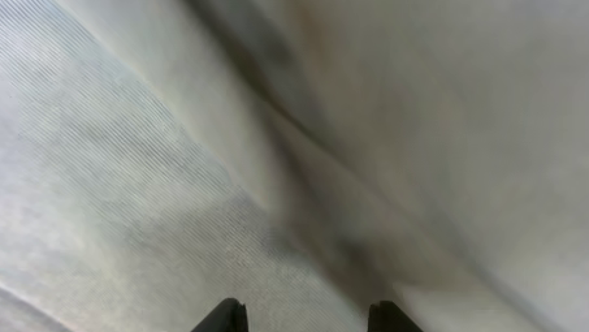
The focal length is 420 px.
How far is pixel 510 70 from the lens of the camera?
0.324 feet

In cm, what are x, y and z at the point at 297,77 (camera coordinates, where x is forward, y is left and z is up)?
(10.2, -0.1, 2.1)

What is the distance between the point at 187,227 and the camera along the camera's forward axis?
113 mm

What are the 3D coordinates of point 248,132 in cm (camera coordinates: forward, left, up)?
(10.5, 1.1, 0.8)

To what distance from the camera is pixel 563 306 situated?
4.61 inches

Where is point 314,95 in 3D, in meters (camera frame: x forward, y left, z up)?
(0.103, -0.005, 0.017)

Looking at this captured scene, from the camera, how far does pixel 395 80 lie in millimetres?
101

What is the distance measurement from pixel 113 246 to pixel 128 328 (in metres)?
0.026

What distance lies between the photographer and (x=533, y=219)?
110 millimetres

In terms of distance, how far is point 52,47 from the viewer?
3.97 inches

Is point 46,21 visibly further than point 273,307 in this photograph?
No

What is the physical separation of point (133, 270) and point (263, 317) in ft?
0.126

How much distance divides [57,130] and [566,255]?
0.138 m

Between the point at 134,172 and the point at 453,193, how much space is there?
0.082 m

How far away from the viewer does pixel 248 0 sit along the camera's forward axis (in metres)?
0.097

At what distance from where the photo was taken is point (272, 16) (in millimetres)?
98

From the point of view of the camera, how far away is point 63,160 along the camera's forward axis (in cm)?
10.8

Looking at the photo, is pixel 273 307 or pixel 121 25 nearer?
pixel 121 25

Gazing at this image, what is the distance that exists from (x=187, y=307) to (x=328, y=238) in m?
0.045

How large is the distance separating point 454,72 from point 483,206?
36mm
